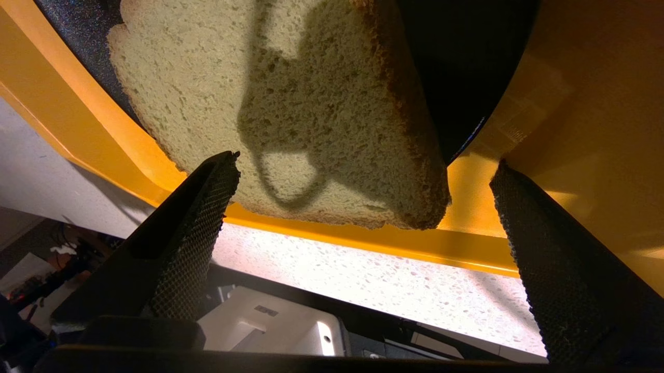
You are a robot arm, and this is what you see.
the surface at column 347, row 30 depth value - 84 mm
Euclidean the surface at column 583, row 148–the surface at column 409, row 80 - 67 mm
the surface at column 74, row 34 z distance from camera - 158 mm
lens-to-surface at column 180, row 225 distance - 86 mm
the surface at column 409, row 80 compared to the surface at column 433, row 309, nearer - the surface at column 409, row 80
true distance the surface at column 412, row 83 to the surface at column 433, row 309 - 180 mm
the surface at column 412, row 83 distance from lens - 94 mm
